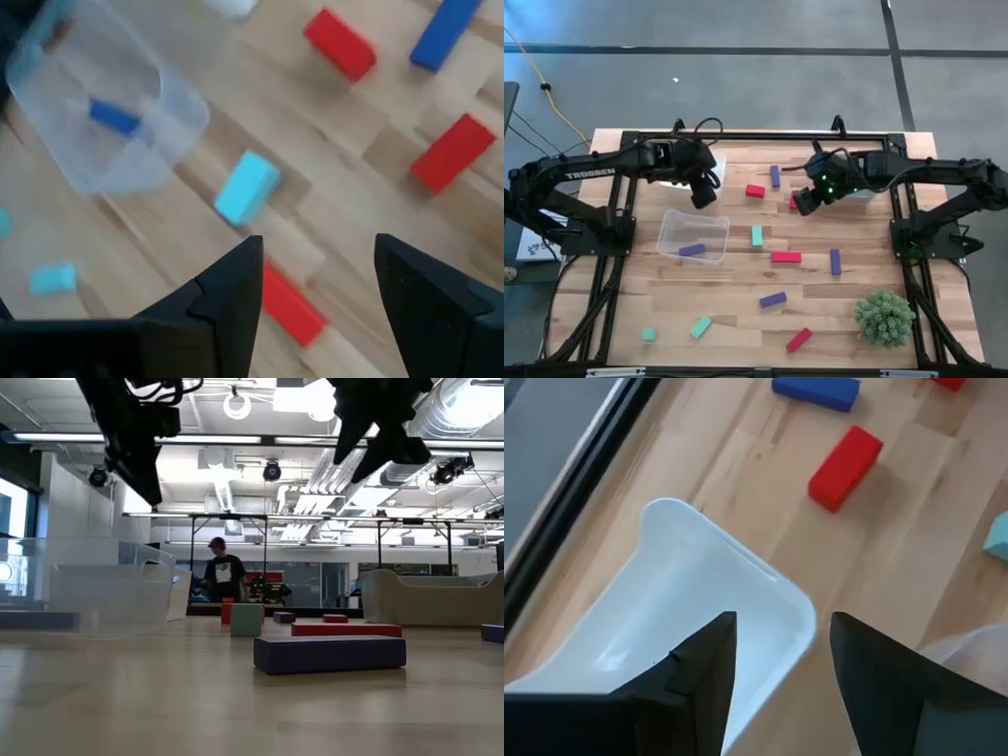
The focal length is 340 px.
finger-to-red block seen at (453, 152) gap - 196mm
